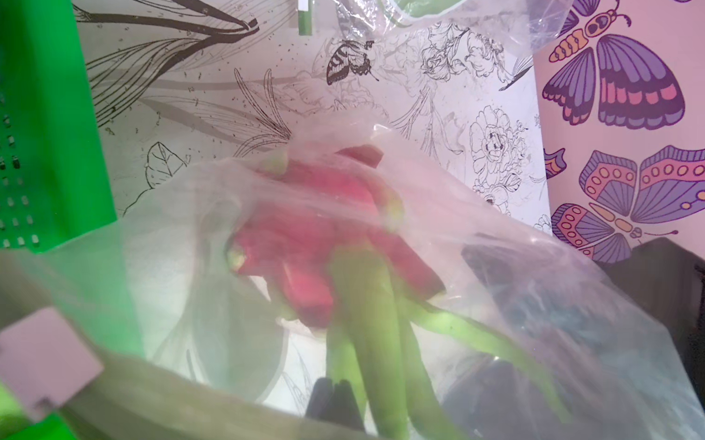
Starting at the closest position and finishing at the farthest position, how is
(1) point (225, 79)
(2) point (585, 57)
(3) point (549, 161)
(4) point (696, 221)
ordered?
(1) point (225, 79), (4) point (696, 221), (2) point (585, 57), (3) point (549, 161)

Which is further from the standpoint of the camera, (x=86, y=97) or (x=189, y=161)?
(x=189, y=161)

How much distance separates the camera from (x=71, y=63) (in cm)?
13.1

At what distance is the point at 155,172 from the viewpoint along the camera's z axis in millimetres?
229

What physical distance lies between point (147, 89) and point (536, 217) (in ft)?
1.83

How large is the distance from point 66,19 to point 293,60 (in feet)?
0.60

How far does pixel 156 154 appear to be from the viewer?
229 millimetres

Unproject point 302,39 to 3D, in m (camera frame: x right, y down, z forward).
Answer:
(-0.049, -0.160, 0.294)

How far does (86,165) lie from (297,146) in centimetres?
17.6

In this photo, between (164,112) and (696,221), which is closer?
(164,112)

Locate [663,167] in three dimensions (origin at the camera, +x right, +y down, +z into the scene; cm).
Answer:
(43.7, -7.0, 46.9)

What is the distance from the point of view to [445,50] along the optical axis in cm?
40.8

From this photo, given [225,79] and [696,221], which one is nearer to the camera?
[225,79]

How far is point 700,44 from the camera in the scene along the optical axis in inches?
16.30

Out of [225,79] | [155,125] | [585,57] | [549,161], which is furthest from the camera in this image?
[549,161]

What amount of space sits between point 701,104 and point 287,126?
524mm

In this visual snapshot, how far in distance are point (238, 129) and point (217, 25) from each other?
0.08m

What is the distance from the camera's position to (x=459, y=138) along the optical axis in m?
0.43

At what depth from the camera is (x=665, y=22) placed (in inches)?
16.97

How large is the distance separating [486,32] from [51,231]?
1.735 ft

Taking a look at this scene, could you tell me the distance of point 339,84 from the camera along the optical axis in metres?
0.32

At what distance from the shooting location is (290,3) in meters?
0.29

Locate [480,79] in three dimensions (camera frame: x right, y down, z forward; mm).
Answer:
(177, -184, 449)
